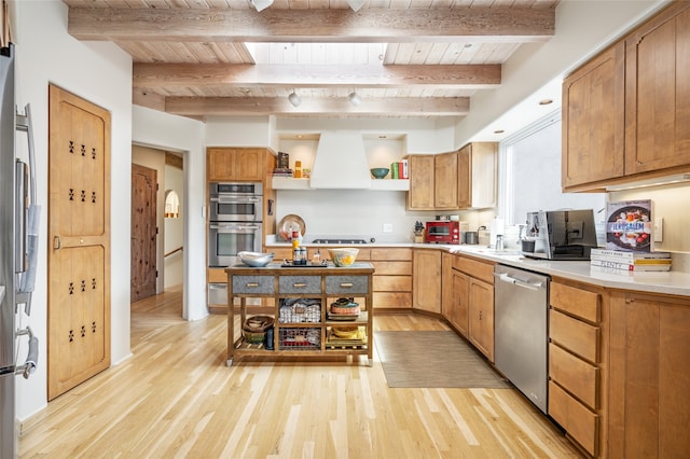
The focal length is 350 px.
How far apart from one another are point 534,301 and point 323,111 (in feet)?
10.1

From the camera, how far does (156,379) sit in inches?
104

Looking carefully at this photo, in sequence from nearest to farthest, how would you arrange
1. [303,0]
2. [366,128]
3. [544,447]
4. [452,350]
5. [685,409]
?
[685,409]
[544,447]
[303,0]
[452,350]
[366,128]

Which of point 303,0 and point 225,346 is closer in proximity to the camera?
point 303,0

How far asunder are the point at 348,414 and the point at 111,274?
7.15ft

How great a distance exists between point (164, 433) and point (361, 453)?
3.60 feet

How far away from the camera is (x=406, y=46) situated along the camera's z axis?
3.00 m

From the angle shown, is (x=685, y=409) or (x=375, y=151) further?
(x=375, y=151)

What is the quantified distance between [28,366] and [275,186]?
12.8 ft

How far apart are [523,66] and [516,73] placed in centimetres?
11

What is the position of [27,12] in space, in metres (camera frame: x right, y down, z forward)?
(-1.88, -1.29, 2.10)

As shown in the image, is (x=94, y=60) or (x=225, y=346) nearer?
(x=94, y=60)

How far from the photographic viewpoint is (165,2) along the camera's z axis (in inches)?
93.9

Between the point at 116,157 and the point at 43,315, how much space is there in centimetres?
134

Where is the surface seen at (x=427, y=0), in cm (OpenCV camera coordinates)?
(55, -152, 236)

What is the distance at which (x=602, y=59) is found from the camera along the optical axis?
207cm

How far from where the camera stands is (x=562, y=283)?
1.94m

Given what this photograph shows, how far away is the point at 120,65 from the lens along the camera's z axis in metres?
2.97

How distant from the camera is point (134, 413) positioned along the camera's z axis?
85.6 inches

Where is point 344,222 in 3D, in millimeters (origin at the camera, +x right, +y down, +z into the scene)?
(-8, -104, 5281)

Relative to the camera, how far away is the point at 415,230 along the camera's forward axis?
5.07 m

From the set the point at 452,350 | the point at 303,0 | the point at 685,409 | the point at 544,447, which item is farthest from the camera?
the point at 452,350

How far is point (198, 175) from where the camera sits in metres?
4.45
